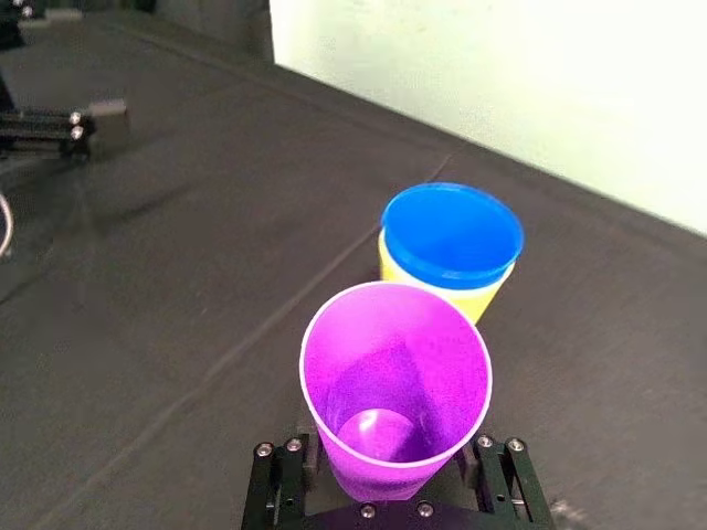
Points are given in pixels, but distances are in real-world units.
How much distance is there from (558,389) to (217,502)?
0.192 m

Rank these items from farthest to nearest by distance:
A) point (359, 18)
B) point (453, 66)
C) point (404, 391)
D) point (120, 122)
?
1. point (359, 18)
2. point (453, 66)
3. point (120, 122)
4. point (404, 391)

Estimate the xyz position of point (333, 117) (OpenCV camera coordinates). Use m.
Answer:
(-0.026, -0.161, 0.453)

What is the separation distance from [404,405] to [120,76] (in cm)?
50.5

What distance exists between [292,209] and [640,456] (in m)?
0.277

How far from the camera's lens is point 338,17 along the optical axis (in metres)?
0.757

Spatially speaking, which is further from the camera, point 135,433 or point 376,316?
point 135,433

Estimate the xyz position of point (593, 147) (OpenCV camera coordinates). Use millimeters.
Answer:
(333, -176, 610)

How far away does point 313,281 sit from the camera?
0.298 meters

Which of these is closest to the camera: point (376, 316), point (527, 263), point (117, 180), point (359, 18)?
point (376, 316)

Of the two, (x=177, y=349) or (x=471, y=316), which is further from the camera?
(x=177, y=349)

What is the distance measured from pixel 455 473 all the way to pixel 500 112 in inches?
23.59

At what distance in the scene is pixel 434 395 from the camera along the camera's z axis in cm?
17.9

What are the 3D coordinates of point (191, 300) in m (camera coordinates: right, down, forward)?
(-0.107, 0.019, 0.280)

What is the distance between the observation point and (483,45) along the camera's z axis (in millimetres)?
629

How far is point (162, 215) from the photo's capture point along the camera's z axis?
1.098 ft

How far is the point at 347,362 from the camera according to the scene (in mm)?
180

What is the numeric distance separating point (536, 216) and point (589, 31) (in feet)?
1.137

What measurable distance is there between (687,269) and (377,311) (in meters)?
0.285

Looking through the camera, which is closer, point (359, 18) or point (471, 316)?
point (471, 316)

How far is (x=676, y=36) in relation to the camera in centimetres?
49.0

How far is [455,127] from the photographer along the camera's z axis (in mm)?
730

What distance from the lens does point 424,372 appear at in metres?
0.178
